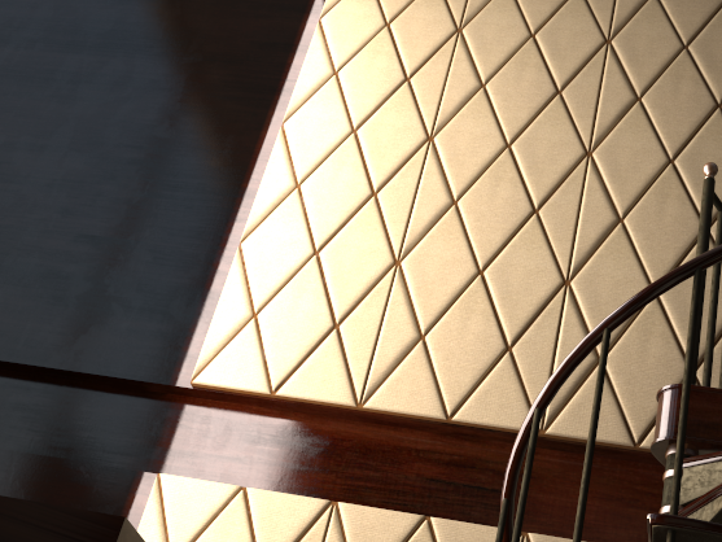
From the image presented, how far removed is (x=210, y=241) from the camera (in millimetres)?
4307

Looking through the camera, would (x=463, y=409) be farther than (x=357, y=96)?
No

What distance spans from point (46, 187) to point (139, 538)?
8.11 ft

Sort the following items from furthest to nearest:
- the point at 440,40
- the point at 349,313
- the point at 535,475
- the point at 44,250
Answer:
the point at 440,40 → the point at 44,250 → the point at 349,313 → the point at 535,475

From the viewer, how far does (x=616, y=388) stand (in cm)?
369

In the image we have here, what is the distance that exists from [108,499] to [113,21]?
2.27m

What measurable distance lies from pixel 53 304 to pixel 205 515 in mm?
1088

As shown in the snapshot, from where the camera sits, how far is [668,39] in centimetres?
454

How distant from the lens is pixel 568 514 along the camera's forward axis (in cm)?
357

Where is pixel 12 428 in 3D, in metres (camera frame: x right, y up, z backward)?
(-1.21, -0.55, -4.04)

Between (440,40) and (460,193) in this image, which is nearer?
(460,193)

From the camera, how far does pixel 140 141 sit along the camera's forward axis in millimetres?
4645

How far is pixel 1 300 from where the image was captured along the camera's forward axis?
4.28 metres

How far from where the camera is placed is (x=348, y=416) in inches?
152

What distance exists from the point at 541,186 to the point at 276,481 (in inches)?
56.7

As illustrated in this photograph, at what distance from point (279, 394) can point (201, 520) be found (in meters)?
0.50

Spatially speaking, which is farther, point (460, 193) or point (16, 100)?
point (16, 100)

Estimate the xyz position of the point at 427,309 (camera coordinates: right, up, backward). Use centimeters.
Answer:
(23, -13, -396)

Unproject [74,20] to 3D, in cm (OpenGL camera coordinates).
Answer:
(-124, 109, -512)

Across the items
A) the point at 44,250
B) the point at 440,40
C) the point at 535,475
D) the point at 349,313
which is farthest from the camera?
the point at 440,40

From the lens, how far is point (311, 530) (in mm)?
3556

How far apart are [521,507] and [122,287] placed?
81.0 inches

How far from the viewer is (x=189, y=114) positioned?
4.69 m
